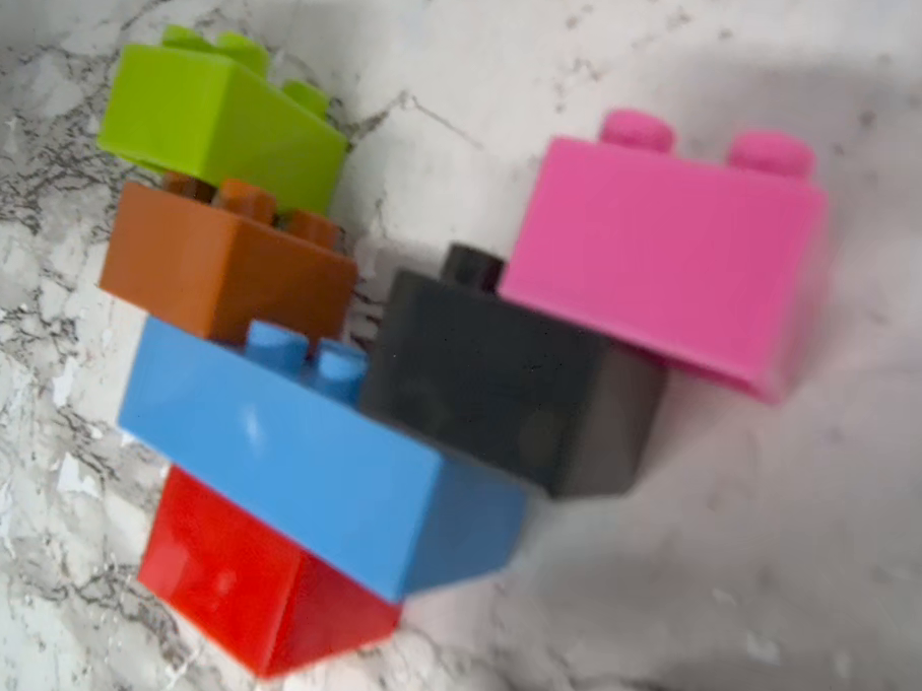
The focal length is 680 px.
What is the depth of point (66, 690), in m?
0.166
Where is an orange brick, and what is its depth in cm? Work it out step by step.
Location: (201, 264)
Edge pixels: (113, 231), (350, 295)
Apparent size = √((350 − 113)² + (295 − 231)²) = 245 px
Actual size ≈ 4.3 cm
Depth = focal length × actual size ÷ apparent size = 680 × 4.3 ÷ 245 = 11.9 cm
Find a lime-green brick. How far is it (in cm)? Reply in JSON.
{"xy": [201, 117], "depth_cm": 11.5}
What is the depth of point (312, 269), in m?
0.123
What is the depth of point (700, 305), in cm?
7.2
